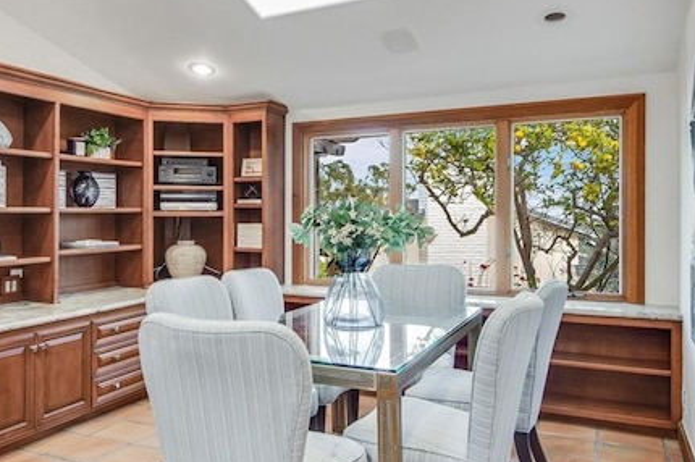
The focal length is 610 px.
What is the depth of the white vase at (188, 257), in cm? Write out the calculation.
Opposite edges: (164, 259), (207, 259)
Real size ≈ 33.0 cm
Apparent size = 207 - 164 = 43 px
Distance = focal length × real size / apparent size = 610 × 33.0 / 43 = 468.1 cm
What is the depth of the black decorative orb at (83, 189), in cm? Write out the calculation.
Opposite edges: (85, 170), (85, 207)
Real size ≈ 26.2 cm
Apparent size = 207 - 170 = 37 px
Distance = focal length × real size / apparent size = 610 × 26.2 / 37 = 431.9 cm
